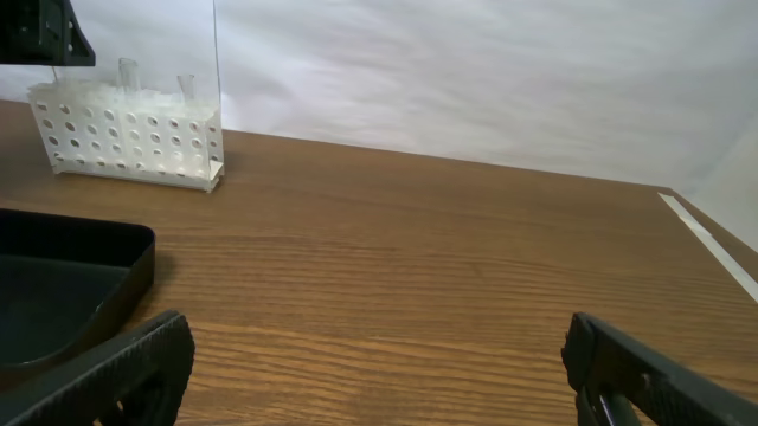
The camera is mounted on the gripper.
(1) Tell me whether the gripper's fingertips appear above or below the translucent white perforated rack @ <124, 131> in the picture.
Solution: Below.
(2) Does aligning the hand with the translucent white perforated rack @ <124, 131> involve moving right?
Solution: no
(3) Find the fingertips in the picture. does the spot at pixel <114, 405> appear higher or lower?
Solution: Lower.
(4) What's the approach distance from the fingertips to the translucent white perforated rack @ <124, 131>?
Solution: Approx. 0.306 metres.
